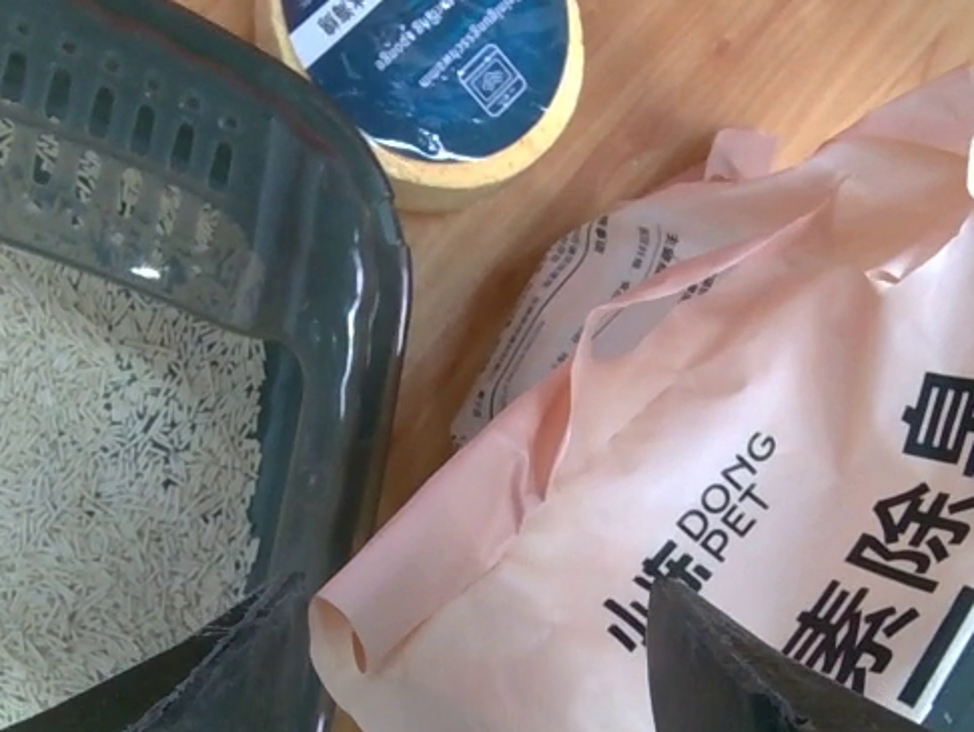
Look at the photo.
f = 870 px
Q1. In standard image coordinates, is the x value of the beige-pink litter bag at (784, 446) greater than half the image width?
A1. yes

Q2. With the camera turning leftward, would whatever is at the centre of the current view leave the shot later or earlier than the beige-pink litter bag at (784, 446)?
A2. later

